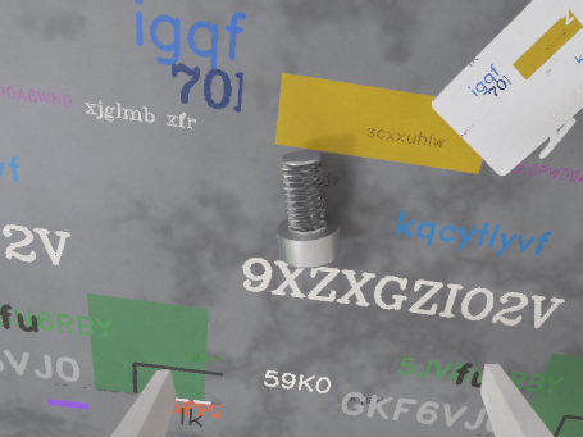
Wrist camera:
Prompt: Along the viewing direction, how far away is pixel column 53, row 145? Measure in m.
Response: 0.25

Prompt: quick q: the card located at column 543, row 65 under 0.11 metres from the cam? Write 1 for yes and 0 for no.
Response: 0

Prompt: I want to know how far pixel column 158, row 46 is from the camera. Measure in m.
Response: 0.23

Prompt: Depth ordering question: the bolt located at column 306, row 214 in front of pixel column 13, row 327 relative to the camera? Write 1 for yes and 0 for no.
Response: 1

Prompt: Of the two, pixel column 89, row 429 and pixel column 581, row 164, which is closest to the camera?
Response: pixel column 581, row 164

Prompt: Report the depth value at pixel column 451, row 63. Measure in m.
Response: 0.22

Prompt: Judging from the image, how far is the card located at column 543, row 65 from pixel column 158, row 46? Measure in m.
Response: 0.18

